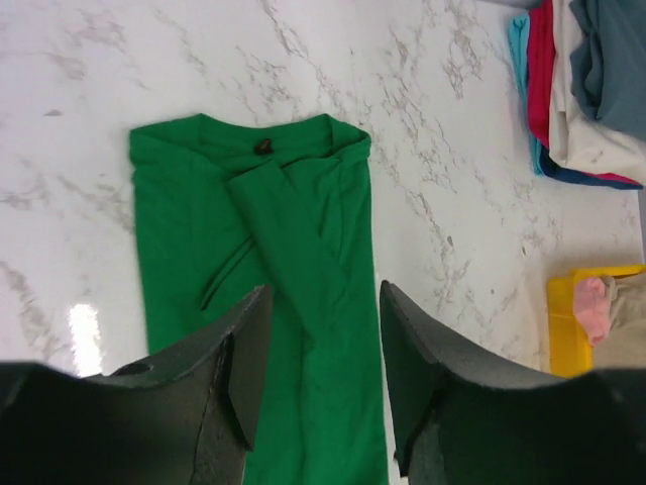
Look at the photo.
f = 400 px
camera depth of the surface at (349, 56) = 0.446 m.
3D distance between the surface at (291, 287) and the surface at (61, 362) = 0.206 m.
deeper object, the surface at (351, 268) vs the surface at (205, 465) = The surface at (351, 268).
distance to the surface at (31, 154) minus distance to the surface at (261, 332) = 0.201 m.
